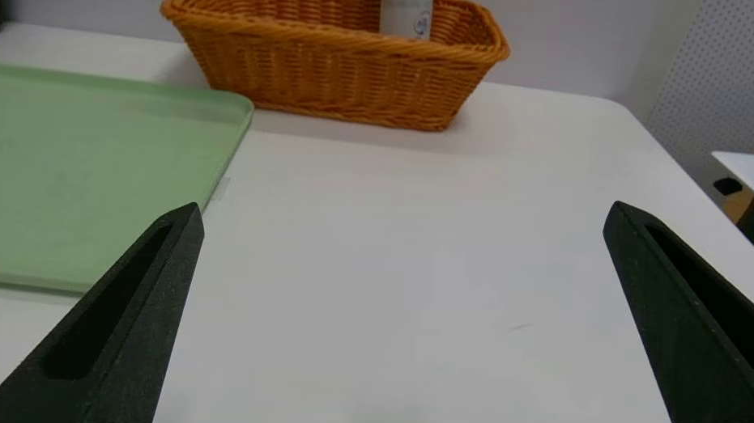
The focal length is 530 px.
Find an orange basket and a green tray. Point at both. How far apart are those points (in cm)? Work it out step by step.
Orange basket: at (289, 47), depth ~ 42.6 cm
Green tray: at (12, 167), depth ~ 36.2 cm
Offset in the image plane ~ 21.2 cm
Depth offset = 42.6 - 36.2 = 6.4 cm
Straight-line distance = sqrt(offset in the image plane**2 + depth offset**2) = sqrt(21.2**2 + 6.4**2) = 22.1 cm
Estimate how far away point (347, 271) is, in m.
0.32
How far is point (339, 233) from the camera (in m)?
0.35
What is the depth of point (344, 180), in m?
0.41
